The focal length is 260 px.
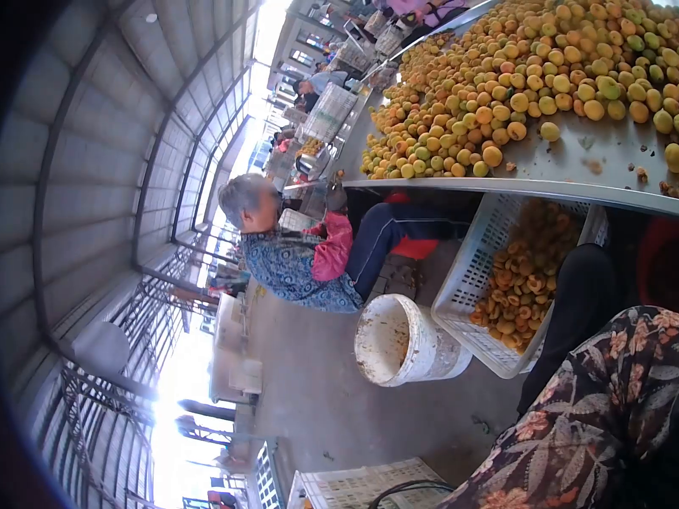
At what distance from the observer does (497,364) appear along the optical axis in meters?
0.503

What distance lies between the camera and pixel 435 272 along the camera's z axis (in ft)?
3.595

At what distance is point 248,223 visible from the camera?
3.052ft

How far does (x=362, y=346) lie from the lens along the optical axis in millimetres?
941

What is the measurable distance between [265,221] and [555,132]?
2.995ft

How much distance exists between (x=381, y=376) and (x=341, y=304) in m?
0.322

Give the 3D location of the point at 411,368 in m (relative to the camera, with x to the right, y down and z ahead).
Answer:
(0.199, 0.334, 0.693)

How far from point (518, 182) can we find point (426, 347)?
522 millimetres

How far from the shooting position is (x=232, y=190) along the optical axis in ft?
2.818

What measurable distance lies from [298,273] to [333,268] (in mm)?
124

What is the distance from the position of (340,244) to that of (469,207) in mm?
518

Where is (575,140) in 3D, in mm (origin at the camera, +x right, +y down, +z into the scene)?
(455, -233, 325)

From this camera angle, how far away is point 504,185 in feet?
1.593

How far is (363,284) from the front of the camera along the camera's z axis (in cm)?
99.1

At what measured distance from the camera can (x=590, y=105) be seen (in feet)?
0.866

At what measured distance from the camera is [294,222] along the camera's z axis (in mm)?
2065

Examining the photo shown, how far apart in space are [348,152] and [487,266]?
3.591ft

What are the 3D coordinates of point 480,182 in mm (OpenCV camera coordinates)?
(324, -172, 535)
